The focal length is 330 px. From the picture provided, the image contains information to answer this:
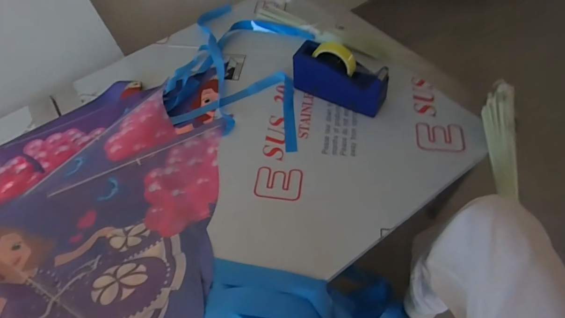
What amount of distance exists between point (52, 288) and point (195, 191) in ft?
0.909

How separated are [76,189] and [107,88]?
30.9cm

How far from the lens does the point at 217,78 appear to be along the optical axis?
86.0 cm

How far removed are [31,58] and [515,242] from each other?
4.139 ft

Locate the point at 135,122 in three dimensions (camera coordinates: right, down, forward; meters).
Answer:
(-0.333, -0.082, 0.753)

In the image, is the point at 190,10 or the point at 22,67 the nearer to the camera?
the point at 22,67

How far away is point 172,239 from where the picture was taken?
61.7 centimetres

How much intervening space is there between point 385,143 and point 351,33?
34.3 cm

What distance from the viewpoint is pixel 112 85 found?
850mm

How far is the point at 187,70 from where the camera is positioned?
86.5 cm

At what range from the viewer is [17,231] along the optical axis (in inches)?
24.01

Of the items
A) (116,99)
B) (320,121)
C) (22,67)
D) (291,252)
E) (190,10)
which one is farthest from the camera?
(190,10)

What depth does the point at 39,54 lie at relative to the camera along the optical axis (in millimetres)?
982

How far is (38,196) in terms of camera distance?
2.177 ft

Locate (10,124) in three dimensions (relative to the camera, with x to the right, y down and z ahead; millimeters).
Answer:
(-677, -87, 830)

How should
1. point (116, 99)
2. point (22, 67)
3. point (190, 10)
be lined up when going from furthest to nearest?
point (190, 10), point (22, 67), point (116, 99)

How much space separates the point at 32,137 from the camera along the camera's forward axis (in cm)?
79.4

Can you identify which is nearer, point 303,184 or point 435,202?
point 303,184

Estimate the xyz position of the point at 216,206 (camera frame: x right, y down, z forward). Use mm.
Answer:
(-131, 95, 661)

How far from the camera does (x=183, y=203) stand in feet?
2.150

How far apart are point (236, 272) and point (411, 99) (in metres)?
0.534

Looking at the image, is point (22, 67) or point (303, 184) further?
point (22, 67)

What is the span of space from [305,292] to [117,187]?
1.384 ft
